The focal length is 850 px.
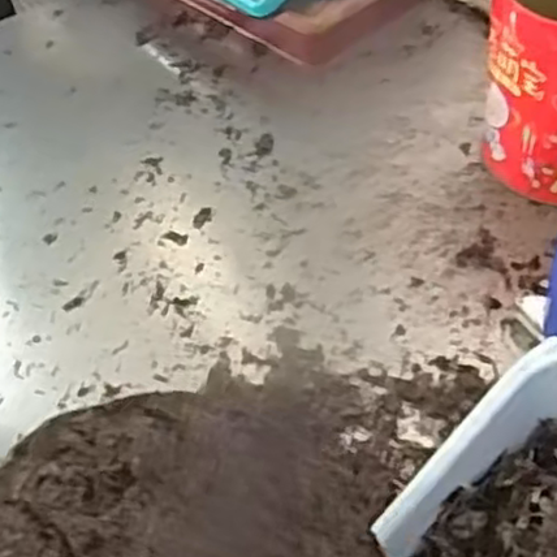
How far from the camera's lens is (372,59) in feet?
3.187

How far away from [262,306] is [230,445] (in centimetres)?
38.3

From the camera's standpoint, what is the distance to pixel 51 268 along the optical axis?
0.798 m

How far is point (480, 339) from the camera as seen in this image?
695mm

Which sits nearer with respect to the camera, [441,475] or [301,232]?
[441,475]

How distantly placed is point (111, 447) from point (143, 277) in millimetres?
460

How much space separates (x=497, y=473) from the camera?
54.5cm

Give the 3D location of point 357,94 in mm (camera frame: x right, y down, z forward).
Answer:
(88, -204, 929)

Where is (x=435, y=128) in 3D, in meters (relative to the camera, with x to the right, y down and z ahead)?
(0.162, -0.155, 0.866)

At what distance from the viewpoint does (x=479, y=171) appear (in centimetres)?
82.4

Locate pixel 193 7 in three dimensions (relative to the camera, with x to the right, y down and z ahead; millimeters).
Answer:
(-111, -352, 1077)

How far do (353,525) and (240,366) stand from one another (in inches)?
12.51

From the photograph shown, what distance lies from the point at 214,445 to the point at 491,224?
0.492 metres

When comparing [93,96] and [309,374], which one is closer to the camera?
[309,374]

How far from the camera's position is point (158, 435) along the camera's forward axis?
0.341 m

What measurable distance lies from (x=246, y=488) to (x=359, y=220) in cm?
47.1

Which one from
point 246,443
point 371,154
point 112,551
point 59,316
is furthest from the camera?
point 371,154

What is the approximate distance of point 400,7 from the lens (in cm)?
103.4

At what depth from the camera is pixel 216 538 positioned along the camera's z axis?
0.341 meters

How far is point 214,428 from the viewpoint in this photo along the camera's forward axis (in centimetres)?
35.9

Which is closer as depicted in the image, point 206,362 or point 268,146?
point 206,362

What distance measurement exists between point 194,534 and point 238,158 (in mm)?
586

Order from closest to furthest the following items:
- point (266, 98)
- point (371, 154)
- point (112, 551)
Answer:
point (112, 551), point (371, 154), point (266, 98)
